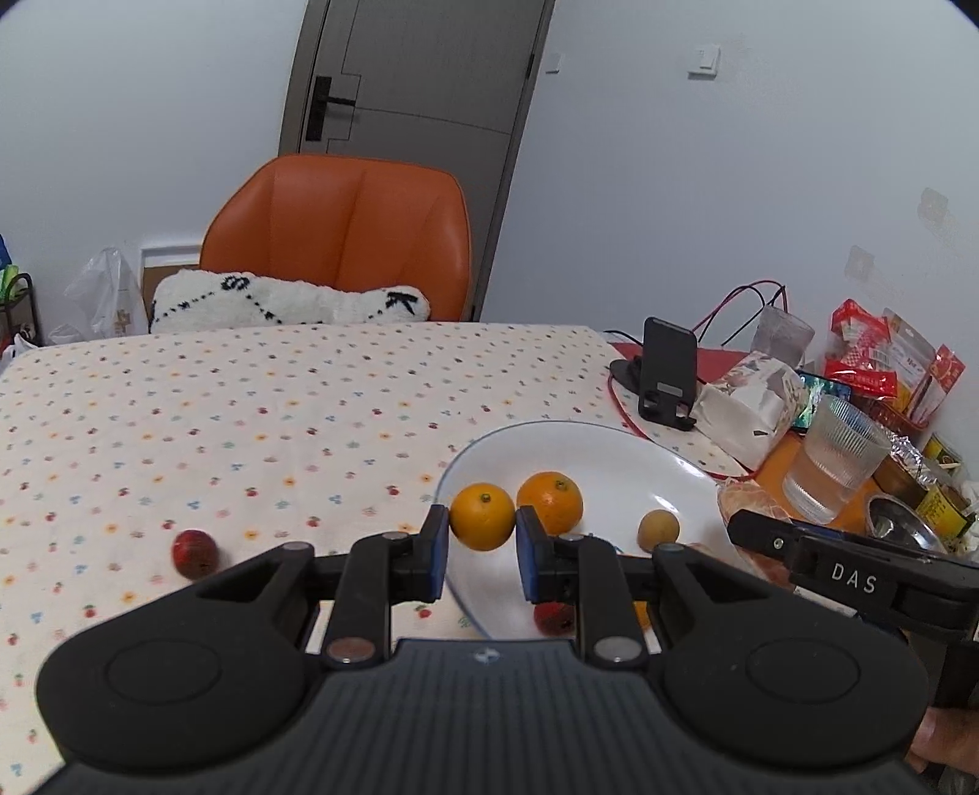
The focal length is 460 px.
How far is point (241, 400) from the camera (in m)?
0.321
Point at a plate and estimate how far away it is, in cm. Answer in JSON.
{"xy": [627, 476], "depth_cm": 30.7}
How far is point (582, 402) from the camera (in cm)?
43.0
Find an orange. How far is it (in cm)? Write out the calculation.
Pixel: (552, 495)
Endpoints: (529, 478), (577, 523)
Span in pixels = √((577 - 529)² + (523 - 478)²) = 66 px
Real span ≈ 3.8 cm
Distance from the camera = focal length · real span / span in pixels = 460 · 3.8 / 66 = 26.5 cm
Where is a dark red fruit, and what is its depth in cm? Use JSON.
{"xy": [195, 550], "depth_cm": 18.1}
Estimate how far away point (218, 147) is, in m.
1.155
